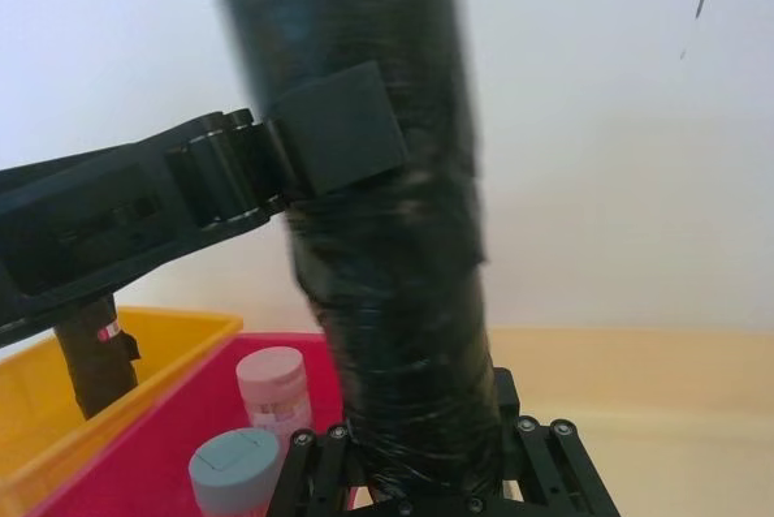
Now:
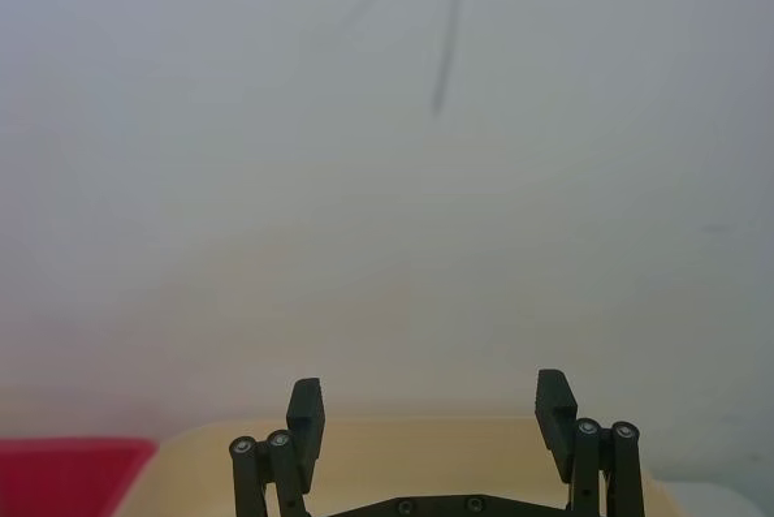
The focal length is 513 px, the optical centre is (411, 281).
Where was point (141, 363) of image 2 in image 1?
hidden
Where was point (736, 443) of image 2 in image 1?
out of view
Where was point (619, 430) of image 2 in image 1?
on the gripper
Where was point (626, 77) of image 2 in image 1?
out of view
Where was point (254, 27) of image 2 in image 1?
out of view
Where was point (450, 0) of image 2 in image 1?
out of view
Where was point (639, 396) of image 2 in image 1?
out of view
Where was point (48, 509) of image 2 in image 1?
[329, 401]
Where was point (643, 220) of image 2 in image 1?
out of view
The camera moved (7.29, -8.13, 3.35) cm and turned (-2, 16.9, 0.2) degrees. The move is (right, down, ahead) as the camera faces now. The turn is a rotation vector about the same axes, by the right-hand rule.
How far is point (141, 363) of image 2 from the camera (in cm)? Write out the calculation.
Match in image 1: hidden, so can't triangulate
Depth ≈ 44.5 cm
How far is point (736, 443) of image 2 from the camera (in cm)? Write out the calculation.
Match in image 1: out of view, so can't triangulate
Depth ≈ 46.7 cm
